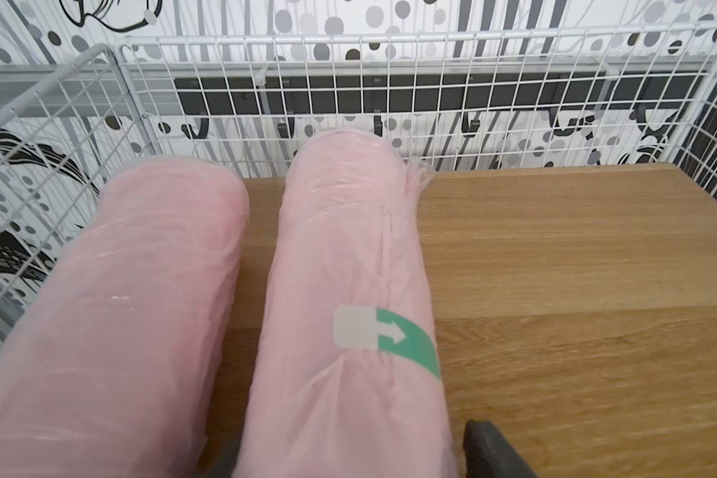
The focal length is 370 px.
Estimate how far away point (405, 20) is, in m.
0.291
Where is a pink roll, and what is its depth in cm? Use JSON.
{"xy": [60, 460], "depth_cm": 6.7}
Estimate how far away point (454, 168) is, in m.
0.375
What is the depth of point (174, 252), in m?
0.106
